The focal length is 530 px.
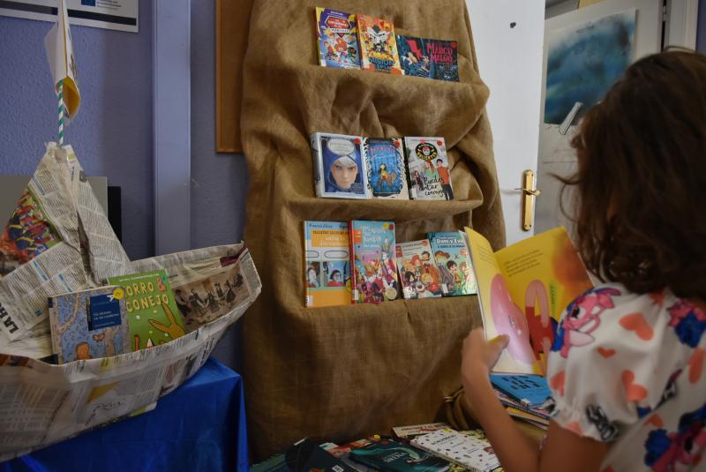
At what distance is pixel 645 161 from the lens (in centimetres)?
63

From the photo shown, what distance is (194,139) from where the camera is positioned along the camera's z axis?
1.41 m

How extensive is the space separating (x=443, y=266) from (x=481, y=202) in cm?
22

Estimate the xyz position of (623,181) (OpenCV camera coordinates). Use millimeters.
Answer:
(336, -68, 652)

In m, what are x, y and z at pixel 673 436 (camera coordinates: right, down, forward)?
(0.39, 0.24, 0.64)

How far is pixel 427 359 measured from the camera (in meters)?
1.46

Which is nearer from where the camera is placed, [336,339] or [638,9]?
[336,339]

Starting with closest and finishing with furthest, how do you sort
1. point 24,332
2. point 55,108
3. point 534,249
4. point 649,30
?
point 24,332 < point 534,249 < point 55,108 < point 649,30

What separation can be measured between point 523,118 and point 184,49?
1.19 meters

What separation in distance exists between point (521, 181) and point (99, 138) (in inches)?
55.0

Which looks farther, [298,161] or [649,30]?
[649,30]

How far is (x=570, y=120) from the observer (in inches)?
128

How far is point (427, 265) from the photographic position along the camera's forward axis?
1.51m

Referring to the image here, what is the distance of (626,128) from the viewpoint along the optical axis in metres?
0.65

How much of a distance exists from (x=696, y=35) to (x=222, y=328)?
3044 millimetres

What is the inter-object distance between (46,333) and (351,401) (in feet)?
2.52

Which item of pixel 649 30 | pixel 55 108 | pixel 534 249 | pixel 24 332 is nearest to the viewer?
pixel 24 332

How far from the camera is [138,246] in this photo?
138cm

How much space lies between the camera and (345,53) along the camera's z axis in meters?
1.44

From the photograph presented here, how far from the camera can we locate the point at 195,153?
1.41 meters

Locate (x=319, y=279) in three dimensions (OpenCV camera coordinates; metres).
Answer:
(-0.09, 0.11, 1.36)

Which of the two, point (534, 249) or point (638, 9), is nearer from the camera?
point (534, 249)

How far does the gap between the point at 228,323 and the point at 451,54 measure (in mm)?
1092
